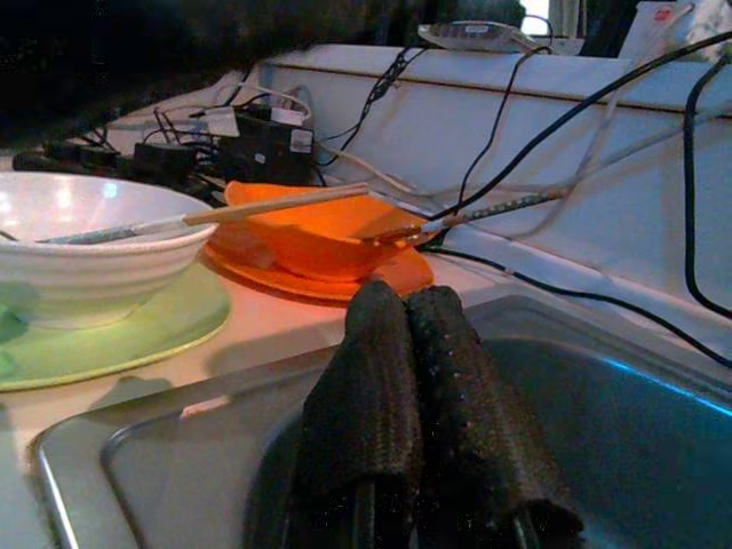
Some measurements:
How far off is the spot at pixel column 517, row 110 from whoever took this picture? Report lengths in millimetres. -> 489 millimetres
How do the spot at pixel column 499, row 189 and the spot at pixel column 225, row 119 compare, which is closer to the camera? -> the spot at pixel column 499, row 189
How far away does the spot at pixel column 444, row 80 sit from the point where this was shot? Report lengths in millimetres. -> 549 millimetres
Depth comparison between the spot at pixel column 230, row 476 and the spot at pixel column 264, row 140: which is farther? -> the spot at pixel column 264, row 140
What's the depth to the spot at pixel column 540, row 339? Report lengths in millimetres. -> 383 millimetres
